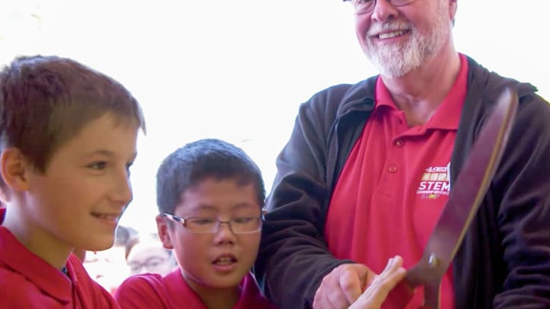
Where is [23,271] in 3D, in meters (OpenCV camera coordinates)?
(-0.31, 0.14, 0.99)

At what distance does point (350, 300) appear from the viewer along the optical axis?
1.23m

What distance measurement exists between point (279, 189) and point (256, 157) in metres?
0.13

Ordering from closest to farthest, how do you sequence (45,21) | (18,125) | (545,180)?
(18,125) → (545,180) → (45,21)

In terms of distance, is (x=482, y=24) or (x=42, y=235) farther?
(x=482, y=24)

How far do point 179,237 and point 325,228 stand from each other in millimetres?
266

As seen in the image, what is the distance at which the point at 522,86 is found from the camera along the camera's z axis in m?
1.37

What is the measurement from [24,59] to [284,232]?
541mm

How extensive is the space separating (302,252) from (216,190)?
0.19 m

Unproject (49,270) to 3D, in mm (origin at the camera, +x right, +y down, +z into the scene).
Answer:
(-286, 149, 1023)

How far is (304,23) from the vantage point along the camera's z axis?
162 cm

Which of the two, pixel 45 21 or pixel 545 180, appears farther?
pixel 45 21

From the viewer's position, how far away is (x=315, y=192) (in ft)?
4.77

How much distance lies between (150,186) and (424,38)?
58 centimetres

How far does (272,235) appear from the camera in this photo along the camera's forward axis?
142 cm

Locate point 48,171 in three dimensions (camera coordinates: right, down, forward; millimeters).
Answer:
(-290, 23, 1039)

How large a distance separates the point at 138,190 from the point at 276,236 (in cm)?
28

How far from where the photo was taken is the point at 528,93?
136 cm

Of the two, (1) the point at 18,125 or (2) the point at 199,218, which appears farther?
(2) the point at 199,218

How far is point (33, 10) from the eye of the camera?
1.54 metres

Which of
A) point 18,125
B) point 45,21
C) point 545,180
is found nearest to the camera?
point 18,125

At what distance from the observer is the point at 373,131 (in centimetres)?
147

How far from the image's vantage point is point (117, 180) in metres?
1.07
